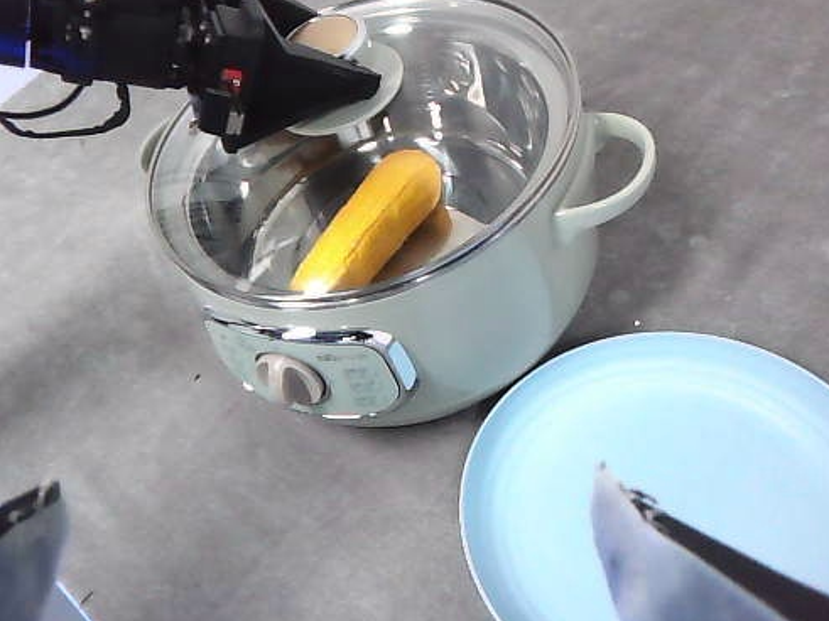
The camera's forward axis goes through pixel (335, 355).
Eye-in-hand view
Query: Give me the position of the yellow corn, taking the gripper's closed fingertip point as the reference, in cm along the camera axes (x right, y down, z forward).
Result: (1.8, -10.3, 30.5)
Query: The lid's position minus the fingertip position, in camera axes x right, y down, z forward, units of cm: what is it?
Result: (8.6, -17.9, 33.4)
